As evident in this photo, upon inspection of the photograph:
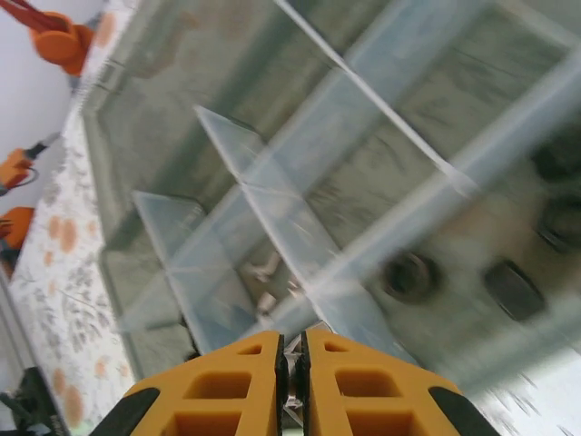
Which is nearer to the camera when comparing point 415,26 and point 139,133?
point 415,26

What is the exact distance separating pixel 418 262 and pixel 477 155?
2.40 inches

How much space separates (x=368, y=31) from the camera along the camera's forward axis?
8.31 inches

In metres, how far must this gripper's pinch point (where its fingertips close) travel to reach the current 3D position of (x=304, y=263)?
0.07

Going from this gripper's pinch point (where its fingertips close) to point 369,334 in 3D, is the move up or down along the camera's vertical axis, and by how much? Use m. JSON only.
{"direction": "down", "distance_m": 0.019}

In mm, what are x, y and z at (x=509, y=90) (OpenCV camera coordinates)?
(102, -59, 166)

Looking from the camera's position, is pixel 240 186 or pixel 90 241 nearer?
pixel 240 186

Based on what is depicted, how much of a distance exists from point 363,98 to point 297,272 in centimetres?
9.2

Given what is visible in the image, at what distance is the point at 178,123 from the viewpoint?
0.31 metres

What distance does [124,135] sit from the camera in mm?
355

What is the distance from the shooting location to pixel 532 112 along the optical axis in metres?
0.12

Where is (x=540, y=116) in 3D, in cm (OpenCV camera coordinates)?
(8.9, -3.6, 12.7)

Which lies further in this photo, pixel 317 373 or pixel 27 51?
pixel 27 51

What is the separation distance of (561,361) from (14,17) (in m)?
0.60

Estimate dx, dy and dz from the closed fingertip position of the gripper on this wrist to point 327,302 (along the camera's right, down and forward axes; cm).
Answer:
(1.5, 0.3, 6.0)

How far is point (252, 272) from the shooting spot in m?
0.24

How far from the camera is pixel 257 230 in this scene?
22.8cm

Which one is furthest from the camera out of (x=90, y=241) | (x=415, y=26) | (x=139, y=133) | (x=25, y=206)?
(x=25, y=206)

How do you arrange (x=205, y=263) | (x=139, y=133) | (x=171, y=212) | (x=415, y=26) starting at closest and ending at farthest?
(x=415, y=26) < (x=205, y=263) < (x=171, y=212) < (x=139, y=133)

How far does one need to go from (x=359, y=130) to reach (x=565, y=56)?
9.5 cm

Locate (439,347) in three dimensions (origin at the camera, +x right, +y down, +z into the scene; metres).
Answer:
(0.072, 0.063, 0.173)

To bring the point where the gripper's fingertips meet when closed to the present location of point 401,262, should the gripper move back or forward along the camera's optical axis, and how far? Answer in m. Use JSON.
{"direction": "forward", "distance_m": 0.077}

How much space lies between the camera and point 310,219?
209 millimetres

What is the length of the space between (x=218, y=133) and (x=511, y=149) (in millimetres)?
143

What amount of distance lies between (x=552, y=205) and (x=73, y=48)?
0.56 m

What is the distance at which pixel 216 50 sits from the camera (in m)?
0.29

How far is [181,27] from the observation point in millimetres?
319
